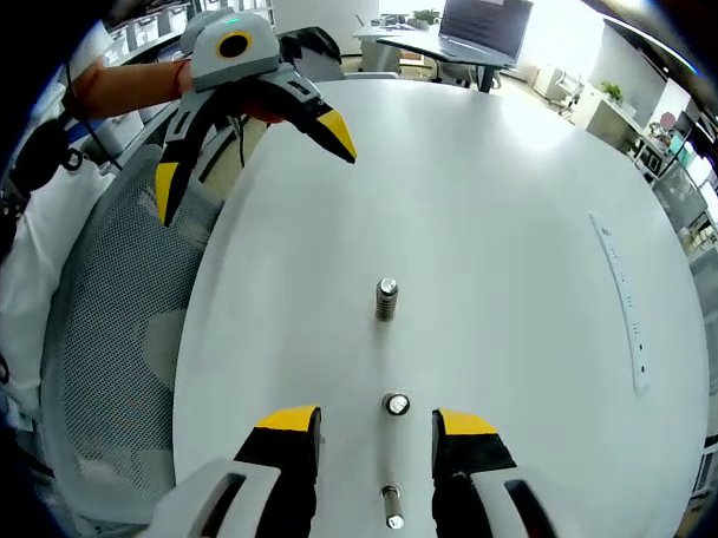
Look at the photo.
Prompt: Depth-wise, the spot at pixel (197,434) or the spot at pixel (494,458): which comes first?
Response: spot at pixel (494,458)

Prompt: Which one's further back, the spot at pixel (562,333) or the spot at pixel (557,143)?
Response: spot at pixel (557,143)

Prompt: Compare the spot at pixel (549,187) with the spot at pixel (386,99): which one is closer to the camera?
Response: spot at pixel (549,187)

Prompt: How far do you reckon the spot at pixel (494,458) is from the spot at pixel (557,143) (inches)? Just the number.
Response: 25.3

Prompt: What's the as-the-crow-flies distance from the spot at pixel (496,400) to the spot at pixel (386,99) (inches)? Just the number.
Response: 21.6

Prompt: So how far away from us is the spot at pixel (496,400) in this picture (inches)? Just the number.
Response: 6.9

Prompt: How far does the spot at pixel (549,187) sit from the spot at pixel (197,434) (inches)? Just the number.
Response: 22.7

